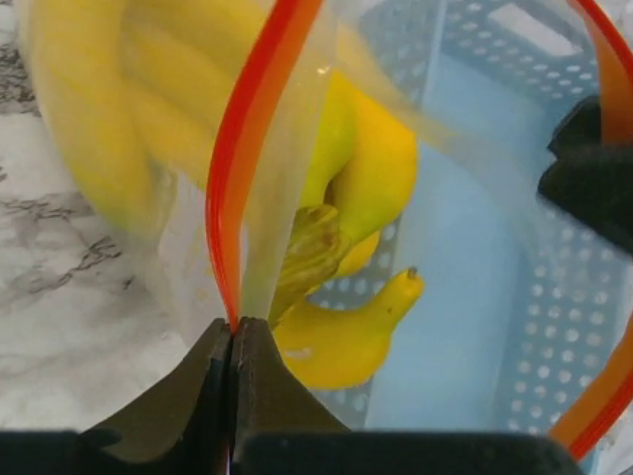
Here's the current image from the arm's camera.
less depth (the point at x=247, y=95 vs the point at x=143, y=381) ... the point at x=247, y=95
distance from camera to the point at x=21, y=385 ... 26.1 centimeters
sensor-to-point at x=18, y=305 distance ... 26.0 centimeters
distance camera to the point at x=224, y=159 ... 12.7 centimeters
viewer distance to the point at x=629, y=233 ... 12.0 centimeters
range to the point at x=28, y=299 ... 26.3 centimeters
